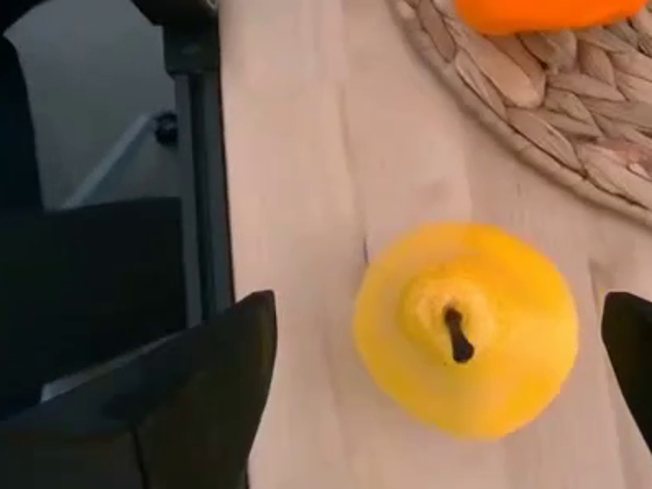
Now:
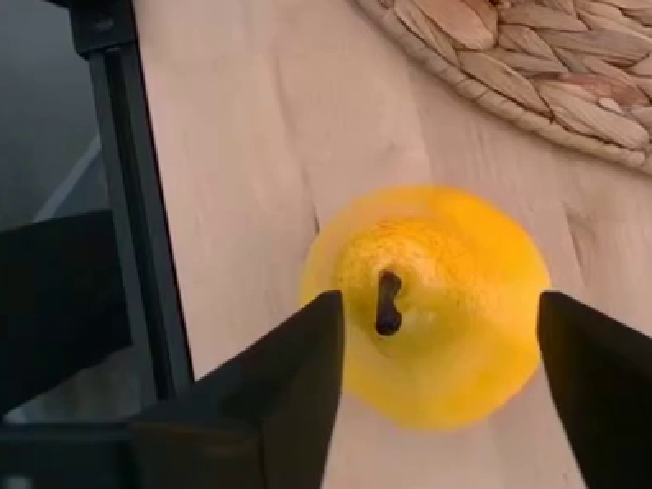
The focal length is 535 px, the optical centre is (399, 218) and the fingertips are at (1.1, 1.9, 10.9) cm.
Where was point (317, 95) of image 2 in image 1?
[377, 133]
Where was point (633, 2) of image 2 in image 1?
out of view
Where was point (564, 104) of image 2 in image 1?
[597, 164]
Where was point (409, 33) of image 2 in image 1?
[466, 87]
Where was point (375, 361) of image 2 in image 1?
[426, 377]
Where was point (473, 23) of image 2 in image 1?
[524, 84]
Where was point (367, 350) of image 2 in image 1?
[424, 369]
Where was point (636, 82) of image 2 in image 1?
out of view
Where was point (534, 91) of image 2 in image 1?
[572, 150]
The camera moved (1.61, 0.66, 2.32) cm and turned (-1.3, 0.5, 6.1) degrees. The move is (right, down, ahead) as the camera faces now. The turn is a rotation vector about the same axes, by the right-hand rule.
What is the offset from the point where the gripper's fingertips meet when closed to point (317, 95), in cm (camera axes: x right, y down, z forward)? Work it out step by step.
Match in image 1: (377, 133)
Lens distortion: small
Without the rotation = (377, 133) rotated by (1.3, -0.5, -6.1) degrees = (363, 124)
Parallax in x = 363 - 317 = 46 px
Pixels from centre = 363 - 399 = -36 px
Depth = (focal length × move right - pixels from centre × move ahead) / parallax = (535 × 1.61 - (-36) × 2.32) / 46 = (861.35 - (-83.52)) / 46 = 944.87 / 46 = 20.5 cm
Right of the camera = (x - centre x) × depth / focal length = (317 - 399) × 20.5 / 535 = -3.1 cm
Down from the camera = (y - centre y) × depth / focal length = (95 - 218) × 20.5 / 535 = -4.7 cm
From the fingertips = (right, down, depth) - fingertips = (-3.1, -4.7, 20.5) - (1.1, 1.9, 10.9) = (-4.2, -6.6, 9.6) cm
If I closed now, would that point be between the fingertips? no
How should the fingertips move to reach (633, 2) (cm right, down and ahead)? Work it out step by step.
Match in image 1: out of view, so can't triangulate
Estimated depth ≈ 20.0 cm
Right of the camera = (x - centre x) × depth / focal length = (633 - 399) × 20.0 / 535 = 8.7 cm
Down from the camera = (y - centre y) × depth / focal length = (2 - 218) × 20.0 / 535 = -8.1 cm
From the fingertips = (right, down, depth) - fingertips = (8.7, -8.1, 20.0) - (1.1, 1.9, 10.9) = (7.6, -10.0, 9.1) cm
If I closed now, would that point be between the fingertips? no
